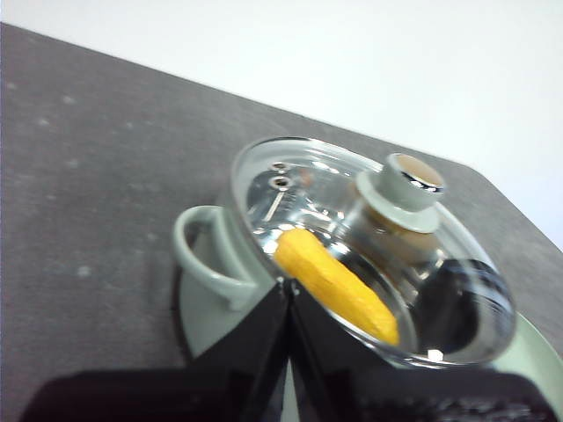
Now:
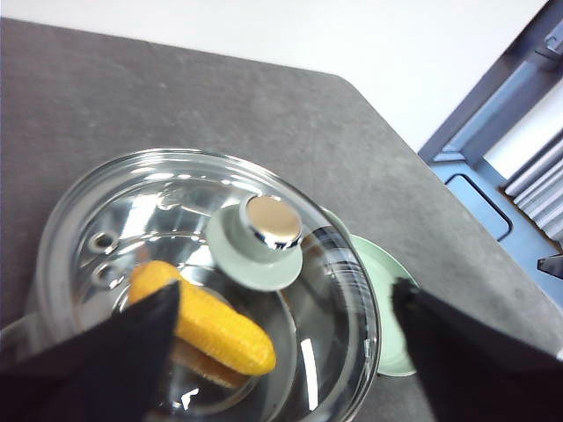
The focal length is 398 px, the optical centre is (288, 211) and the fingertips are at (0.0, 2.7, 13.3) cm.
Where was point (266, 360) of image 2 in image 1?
[390, 333]
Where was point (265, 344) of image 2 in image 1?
[387, 316]
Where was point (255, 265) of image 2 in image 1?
[396, 207]
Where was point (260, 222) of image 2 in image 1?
[408, 169]
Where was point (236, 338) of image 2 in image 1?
[361, 300]
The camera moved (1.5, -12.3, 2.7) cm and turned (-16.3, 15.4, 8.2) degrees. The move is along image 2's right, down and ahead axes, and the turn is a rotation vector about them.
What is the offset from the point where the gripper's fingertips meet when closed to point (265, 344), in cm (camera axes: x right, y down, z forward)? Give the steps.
Same point in image 1: (387, 316)
Lens distortion: small
Without the rotation = (387, 316) rotated by (16.3, -15.4, -8.2) degrees = (282, 192)
Parallax in y = 192 − 344 = -152 px
Pixels from centre = 192 − 211 = -19 px
Depth = (focal length × move down − pixels from centre × move ahead) / parallax = (398 × (-12.3) − (-19) × 2.7) / (-152) = (-4895.4 − (-51.3)) / (-152) = -4844.1 / (-152) = 31.9 cm
Right of the camera = (x − centre x) × depth / focal length = (265 − 288) × 31.9 / 398 = -1.8 cm
Down from the camera = (y − centre y) × depth / focal length = (344 − 211) × 31.9 / 398 = 10.7 cm
From the fingertips = (right, down, depth) − fingertips = (-1.8, 10.7, 31.9) − (0.0, 2.7, 13.3) = (-1.8, 8.0, 18.6) cm
If I closed now, would that point be between the fingertips? no
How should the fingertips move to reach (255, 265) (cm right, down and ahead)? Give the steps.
Same point in image 1: (396, 207)
Lens distortion: small
Without the rotation = (396, 207) rotated by (16.3, -15.4, -8.2) degrees = (279, 84)
Parallax in y = 84 − 265 = -181 px
Pixels from centre = 84 − 211 = -127 px
Depth = (focal length × move down − pixels from centre × move ahead) / parallax = (398 × (-12.3) − (-127) × 2.7) / (-181) = (-4895.4 − (-342.9)) / (-181) = -4552.5 / (-181) = 25.2 cm
Right of the camera = (x − centre x) × depth / focal length = (255 − 288) × 25.2 / 398 = -2.1 cm
Down from the camera = (y − centre y) × depth / focal length = (265 − 211) × 25.2 / 398 = 3.4 cm
From the fingertips = (right, down, depth) − fingertips = (-2.1, 3.4, 25.2) − (0.0, 2.7, 13.3) = (-2.1, 0.7, 11.9) cm
If I closed now, would that point be between the fingertips? no
